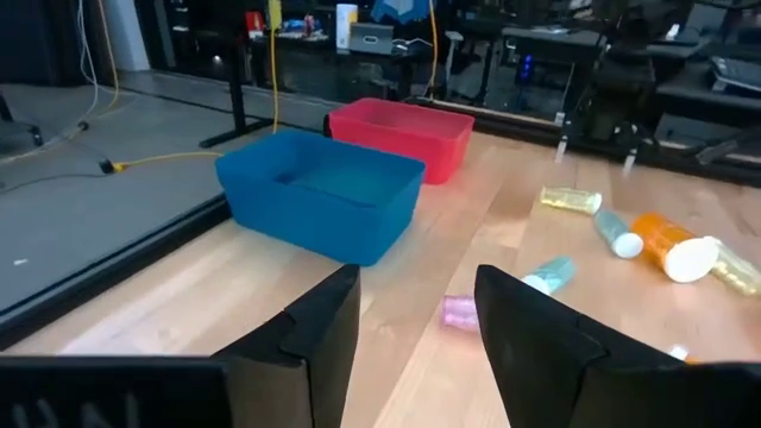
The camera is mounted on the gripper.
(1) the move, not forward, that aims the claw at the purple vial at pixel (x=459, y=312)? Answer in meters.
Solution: 0.047 meters to the right and 0.111 meters down
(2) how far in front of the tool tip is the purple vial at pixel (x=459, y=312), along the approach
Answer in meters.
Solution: 0.155 meters
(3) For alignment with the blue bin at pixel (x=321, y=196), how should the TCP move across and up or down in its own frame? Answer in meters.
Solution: 0.064 meters to the left and 0.039 meters down
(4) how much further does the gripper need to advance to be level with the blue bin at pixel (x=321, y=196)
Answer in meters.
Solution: 0.218 meters
